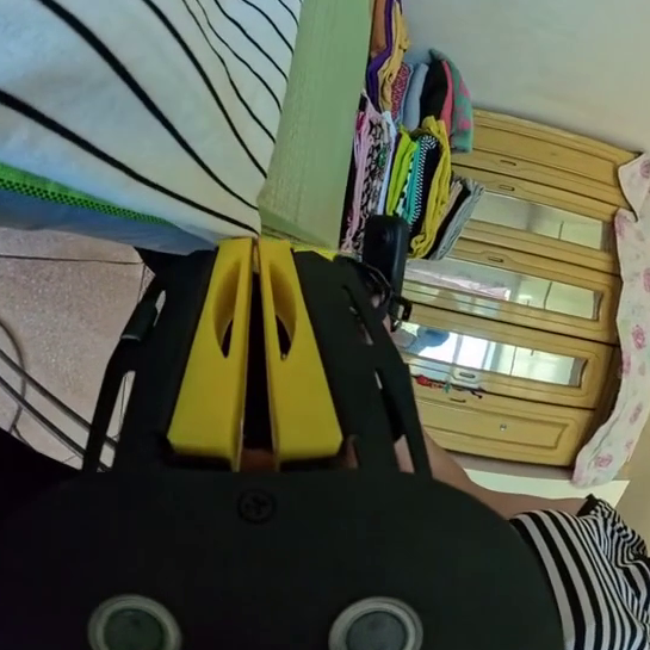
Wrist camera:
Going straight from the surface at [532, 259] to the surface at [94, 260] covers 2.13 metres.
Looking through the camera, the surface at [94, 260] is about 0.76 metres away.
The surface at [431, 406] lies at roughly 2.00 metres from the camera.
